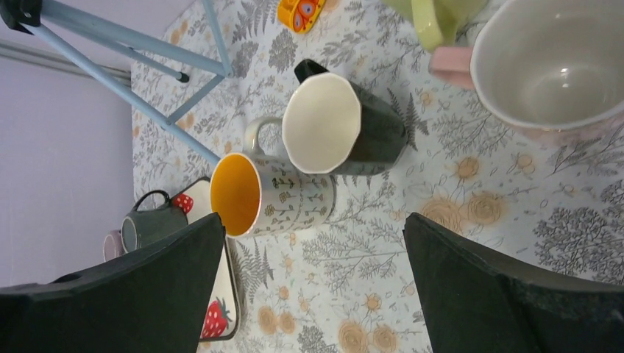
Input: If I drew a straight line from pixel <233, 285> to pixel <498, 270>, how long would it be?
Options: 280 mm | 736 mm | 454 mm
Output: 454 mm
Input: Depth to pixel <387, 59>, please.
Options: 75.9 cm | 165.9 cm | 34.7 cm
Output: 34.7 cm
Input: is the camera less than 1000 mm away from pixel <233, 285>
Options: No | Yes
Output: Yes
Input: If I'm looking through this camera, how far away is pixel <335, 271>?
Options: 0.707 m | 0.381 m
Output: 0.381 m
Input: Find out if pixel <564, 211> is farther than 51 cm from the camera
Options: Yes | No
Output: No
